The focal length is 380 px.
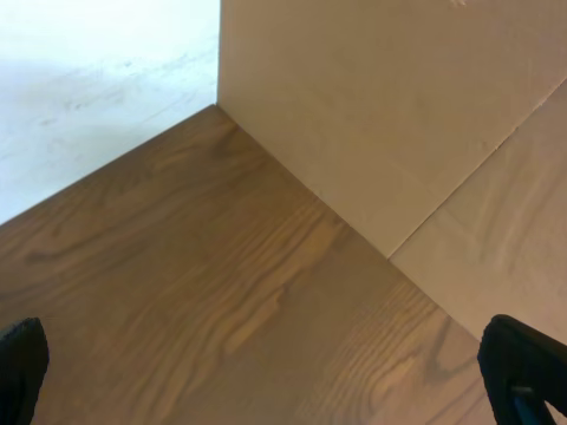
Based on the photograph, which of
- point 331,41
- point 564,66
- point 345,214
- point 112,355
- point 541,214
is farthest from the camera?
point 345,214

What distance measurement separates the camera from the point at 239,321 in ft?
1.718

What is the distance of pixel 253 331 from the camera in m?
0.520

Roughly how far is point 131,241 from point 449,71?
46.0 cm

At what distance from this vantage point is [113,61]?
491 mm

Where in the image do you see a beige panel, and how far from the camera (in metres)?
(429, 106), 0.398 metres

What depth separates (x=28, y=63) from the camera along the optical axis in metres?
0.408

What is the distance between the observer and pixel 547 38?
0.963 ft

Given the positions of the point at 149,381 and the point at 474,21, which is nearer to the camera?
the point at 474,21

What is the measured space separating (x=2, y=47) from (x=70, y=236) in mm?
265

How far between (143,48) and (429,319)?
55.7cm

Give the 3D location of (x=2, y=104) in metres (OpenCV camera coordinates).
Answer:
(-0.318, -0.122, 0.418)

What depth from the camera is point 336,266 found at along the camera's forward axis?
0.588 metres

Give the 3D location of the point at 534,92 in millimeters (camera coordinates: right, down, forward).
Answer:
(208, -99, 321)

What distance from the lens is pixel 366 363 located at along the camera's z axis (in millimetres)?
522

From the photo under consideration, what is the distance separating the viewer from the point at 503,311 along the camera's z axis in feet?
1.602

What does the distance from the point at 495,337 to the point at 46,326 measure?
21.25 inches

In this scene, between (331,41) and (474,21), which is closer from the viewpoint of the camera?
(474,21)
